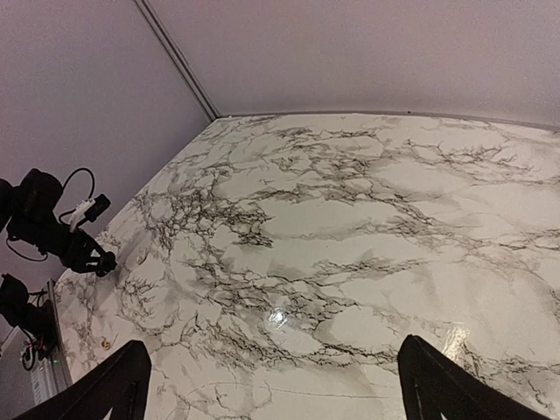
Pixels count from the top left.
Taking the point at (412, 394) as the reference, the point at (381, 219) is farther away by 266 millimeters.
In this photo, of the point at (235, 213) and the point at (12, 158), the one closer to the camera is the point at (235, 213).
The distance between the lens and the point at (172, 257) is 487 millimeters.
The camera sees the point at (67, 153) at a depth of 687 millimeters.
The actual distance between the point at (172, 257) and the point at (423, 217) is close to 388 millimeters.
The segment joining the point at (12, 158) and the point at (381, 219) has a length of 856 millimeters.
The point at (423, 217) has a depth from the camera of 320 millimeters.
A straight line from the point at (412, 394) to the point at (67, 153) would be 884 millimeters long.
